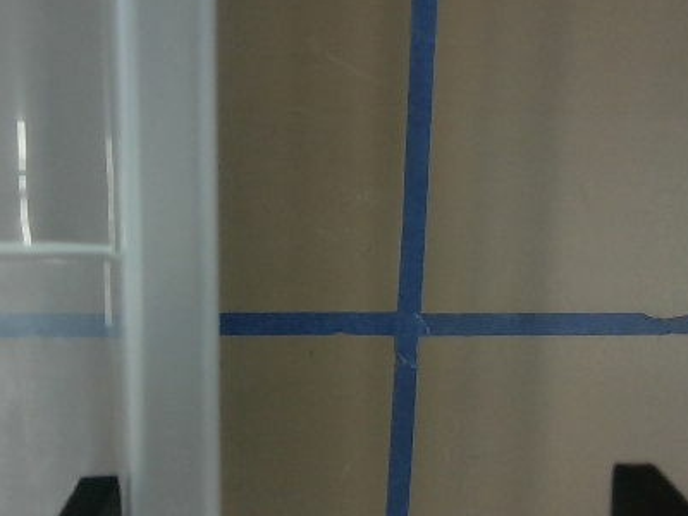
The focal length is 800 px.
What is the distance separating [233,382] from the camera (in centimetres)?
33.9

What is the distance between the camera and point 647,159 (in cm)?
33.8

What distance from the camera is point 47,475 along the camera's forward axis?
1.103 ft

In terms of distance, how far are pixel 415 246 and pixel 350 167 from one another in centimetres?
4.3

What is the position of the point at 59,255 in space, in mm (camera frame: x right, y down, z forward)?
(-114, -1, 315)

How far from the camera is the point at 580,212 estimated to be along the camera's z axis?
1.115 ft

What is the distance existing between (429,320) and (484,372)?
1.36 inches

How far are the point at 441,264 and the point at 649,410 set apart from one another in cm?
11.9

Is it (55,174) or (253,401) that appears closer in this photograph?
(55,174)

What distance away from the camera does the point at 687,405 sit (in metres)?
0.370

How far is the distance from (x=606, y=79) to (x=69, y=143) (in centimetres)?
21.6

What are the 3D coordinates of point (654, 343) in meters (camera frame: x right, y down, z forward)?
(0.135, 0.037, 0.360)

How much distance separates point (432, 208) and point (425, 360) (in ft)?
0.216

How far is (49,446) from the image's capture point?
13.10 inches

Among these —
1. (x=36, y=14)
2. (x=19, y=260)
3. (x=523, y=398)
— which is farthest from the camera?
(x=523, y=398)

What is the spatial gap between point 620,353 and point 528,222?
0.074 m

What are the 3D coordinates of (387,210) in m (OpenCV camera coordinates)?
(0.018, -0.019, 0.329)

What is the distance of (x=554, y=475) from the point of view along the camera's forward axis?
37.0 centimetres

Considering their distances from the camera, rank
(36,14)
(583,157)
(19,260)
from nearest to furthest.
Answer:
(36,14) < (19,260) < (583,157)

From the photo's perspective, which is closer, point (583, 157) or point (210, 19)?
point (210, 19)

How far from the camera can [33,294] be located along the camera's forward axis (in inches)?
12.51

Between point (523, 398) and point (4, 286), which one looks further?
point (523, 398)

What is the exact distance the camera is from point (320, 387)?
34.5 cm
